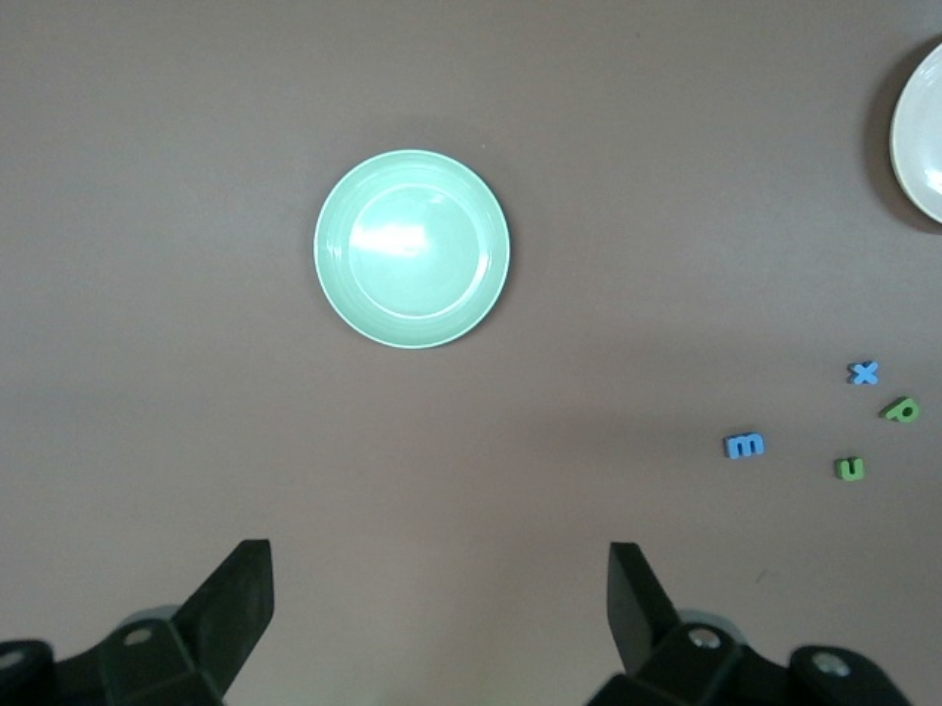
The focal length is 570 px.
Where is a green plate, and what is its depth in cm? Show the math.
Location: (409, 234)
Opposite edges: (411, 150), (411, 347)
Size in the image = 347 − 150 = 197 px
True size ≈ 19.9 cm
Depth = focal length × true size ÷ size in the image = 570 × 19.9 ÷ 197 = 57.6 cm
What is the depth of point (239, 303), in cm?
61.5
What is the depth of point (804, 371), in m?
0.613
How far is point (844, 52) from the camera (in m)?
0.567
